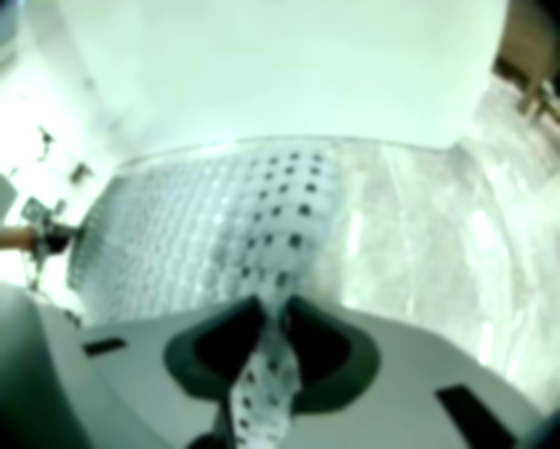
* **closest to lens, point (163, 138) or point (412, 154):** point (412, 154)
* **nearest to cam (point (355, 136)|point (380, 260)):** point (380, 260)
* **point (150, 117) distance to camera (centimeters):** 20.1
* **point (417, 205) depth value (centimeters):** 13.8
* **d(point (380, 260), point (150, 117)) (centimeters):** 41.8
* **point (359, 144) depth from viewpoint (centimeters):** 18.4
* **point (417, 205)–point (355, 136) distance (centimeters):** 12.0
